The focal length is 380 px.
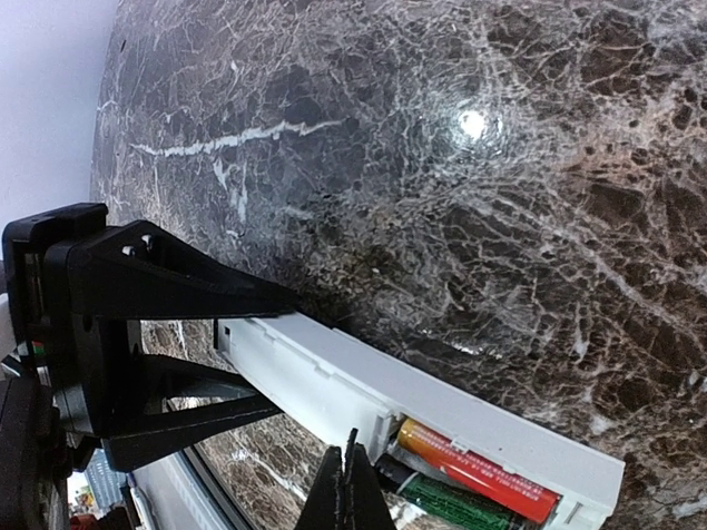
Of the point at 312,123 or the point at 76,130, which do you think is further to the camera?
the point at 76,130

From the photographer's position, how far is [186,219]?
0.713 ft

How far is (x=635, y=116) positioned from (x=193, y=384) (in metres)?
0.187

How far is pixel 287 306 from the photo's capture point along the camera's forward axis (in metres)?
0.133

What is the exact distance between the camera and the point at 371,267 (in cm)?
12.1

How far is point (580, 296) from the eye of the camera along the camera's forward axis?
78 millimetres

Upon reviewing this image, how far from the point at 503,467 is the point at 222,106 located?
194mm

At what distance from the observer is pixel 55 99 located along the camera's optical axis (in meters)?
0.419

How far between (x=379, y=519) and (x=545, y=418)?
5.2cm

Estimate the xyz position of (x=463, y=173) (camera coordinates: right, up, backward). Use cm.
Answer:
(2.9, 2.4, -9.6)

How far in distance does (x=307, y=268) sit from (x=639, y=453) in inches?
4.85

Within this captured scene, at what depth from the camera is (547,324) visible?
0.084 metres

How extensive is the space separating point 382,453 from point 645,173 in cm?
9.3

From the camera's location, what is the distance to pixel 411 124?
105mm

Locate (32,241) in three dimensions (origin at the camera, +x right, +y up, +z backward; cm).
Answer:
(-9.8, 0.8, -8.8)

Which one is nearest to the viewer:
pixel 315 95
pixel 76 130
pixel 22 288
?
pixel 22 288

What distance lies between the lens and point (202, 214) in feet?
0.661

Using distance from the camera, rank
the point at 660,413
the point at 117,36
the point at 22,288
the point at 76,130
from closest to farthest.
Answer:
the point at 660,413, the point at 22,288, the point at 117,36, the point at 76,130

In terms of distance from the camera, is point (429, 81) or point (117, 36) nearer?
point (429, 81)

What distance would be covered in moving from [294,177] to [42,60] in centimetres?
56.8

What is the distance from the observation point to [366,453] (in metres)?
0.085

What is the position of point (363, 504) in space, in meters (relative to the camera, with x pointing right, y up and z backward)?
(0.002, -0.047, -0.065)

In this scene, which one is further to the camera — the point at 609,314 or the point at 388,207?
the point at 388,207
